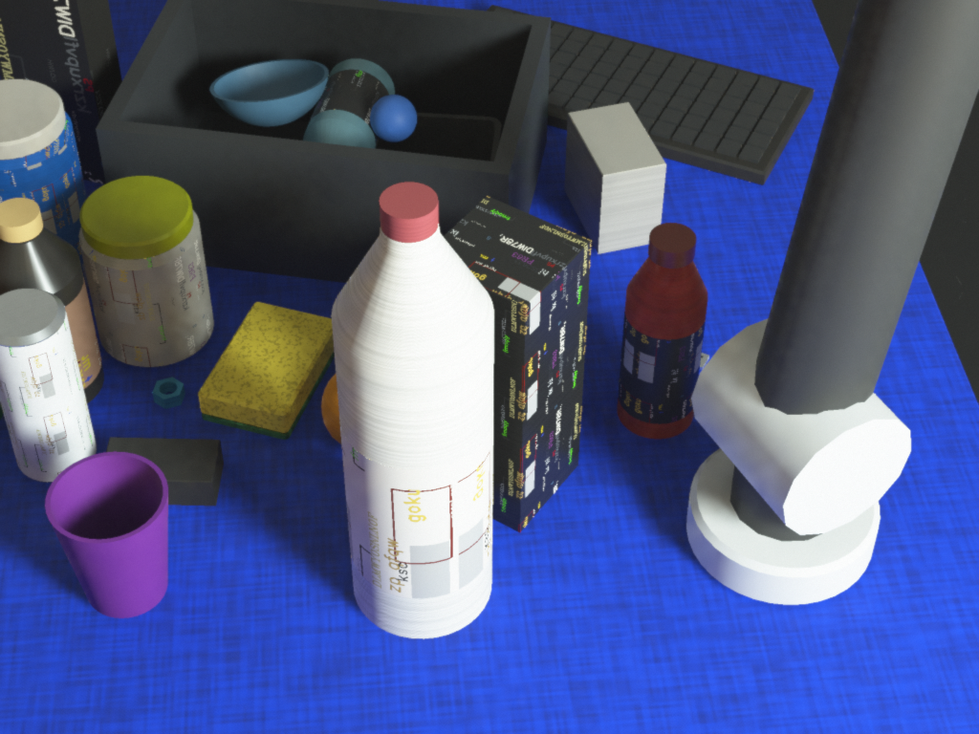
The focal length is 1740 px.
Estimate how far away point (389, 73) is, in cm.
139.6
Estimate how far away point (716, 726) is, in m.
1.026
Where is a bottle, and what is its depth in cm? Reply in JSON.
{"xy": [416, 423], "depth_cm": 93.7}
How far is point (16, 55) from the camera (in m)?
1.325
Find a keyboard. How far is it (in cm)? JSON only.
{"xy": [676, 99], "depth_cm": 144.6}
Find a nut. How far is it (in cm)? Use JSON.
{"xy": [170, 398], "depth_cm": 120.5}
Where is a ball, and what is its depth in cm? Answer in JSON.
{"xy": [393, 118], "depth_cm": 128.2}
